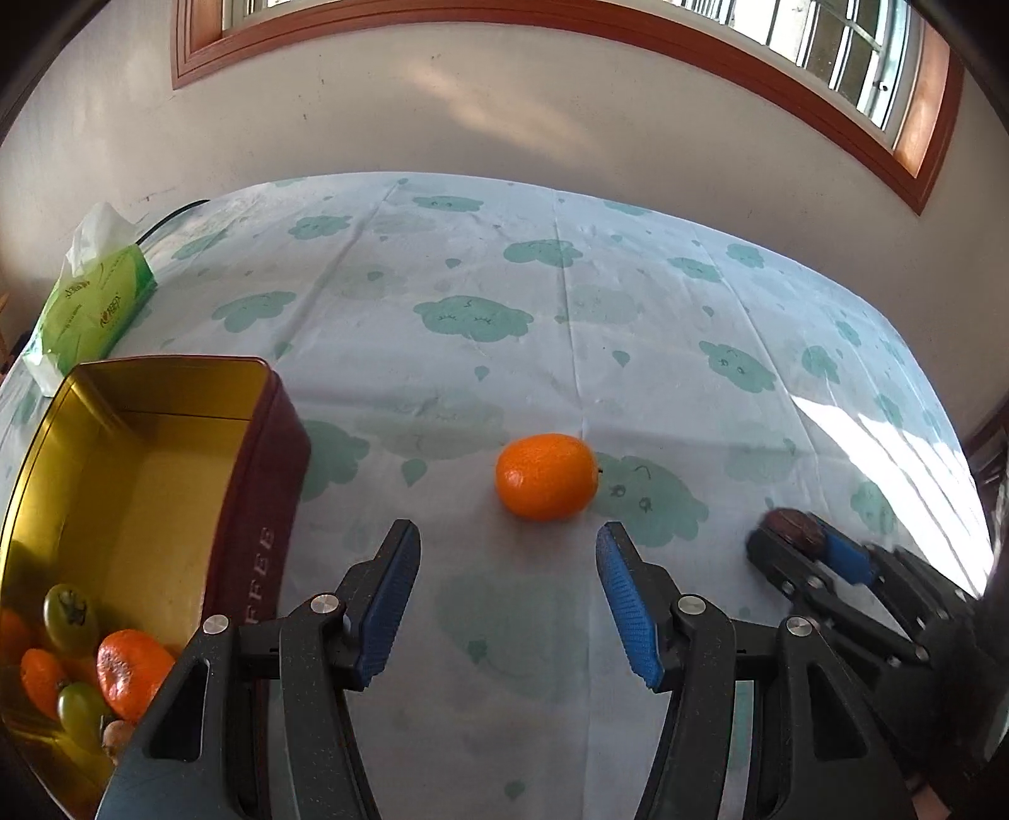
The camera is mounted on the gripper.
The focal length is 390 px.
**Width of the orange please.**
4.1 cm.

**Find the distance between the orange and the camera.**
14.2 cm.

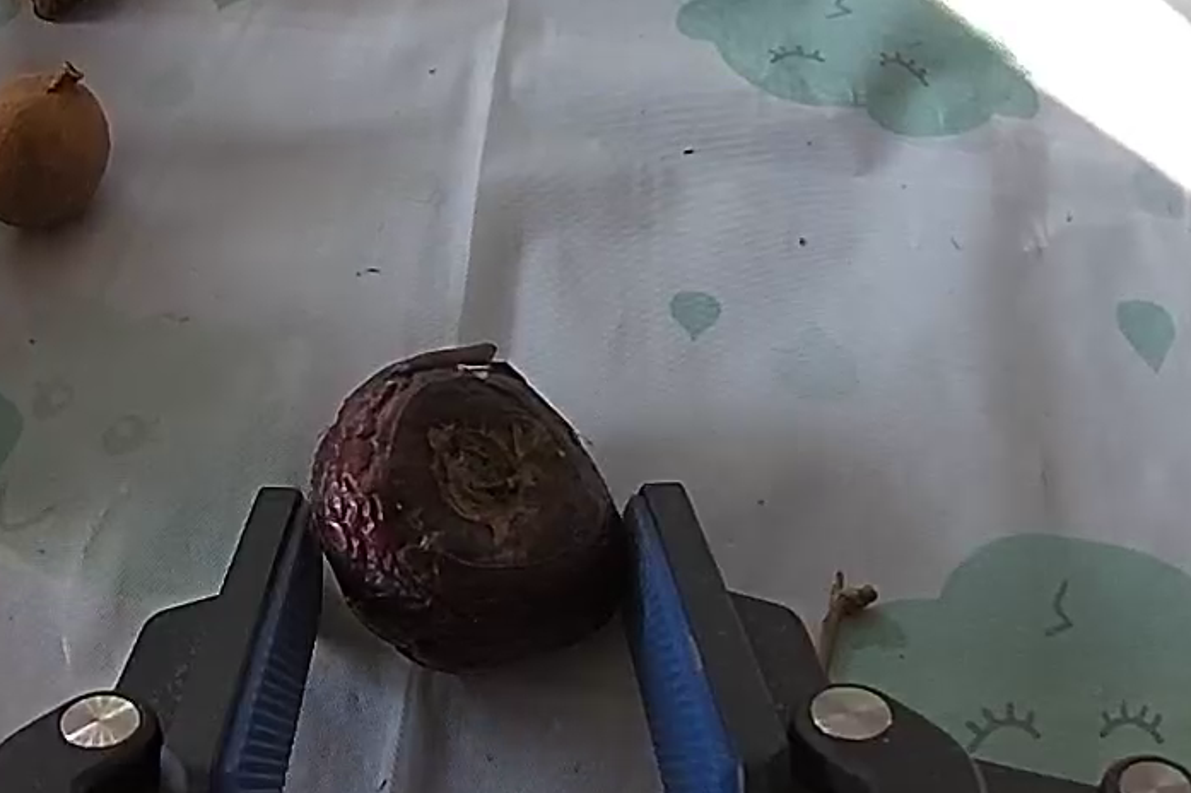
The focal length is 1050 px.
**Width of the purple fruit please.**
3.1 cm.

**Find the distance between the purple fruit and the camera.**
10.6 cm.

